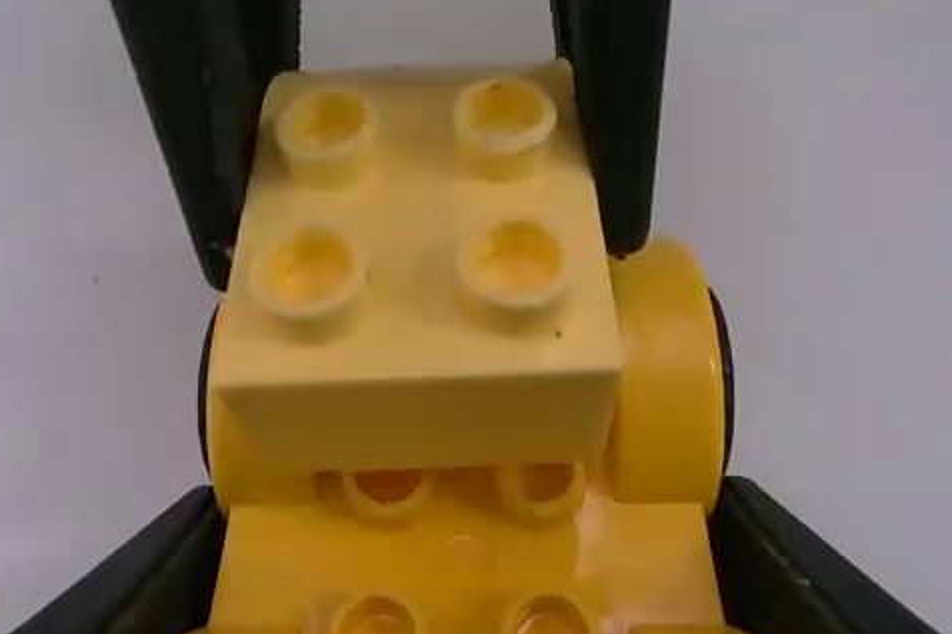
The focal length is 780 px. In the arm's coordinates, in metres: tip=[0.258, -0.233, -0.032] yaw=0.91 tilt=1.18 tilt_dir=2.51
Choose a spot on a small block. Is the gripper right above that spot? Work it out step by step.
Small block: at (415, 195)
Spot straight below the gripper: (475, 526)
Error right in the picture ≈ -0.001 m
Error up in the picture ≈ 0.012 m
Picture right, in the arm's axes = (cos(yaw), sin(yaw)) = (cos(0.91), sin(0.91)) = (0.614, 0.790)
Picture up, in the arm's axes = (-sin(yaw), cos(yaw)) = (-0.790, 0.614)
Move = error right × picture right + error up × picture up = -0.001 × (0.614, 0.790) + 0.012 × (-0.790, 0.614) = (-0.010, 0.007) m
New position = tip + move = (0.258, -0.233) + (-0.010, 0.007) = (0.248, -0.226) m
Length of the move = √((-0.010)² + 0.007²) = 0.012 m
Lined up (within 0.02 m)? 0.012 < 0.02, so yes
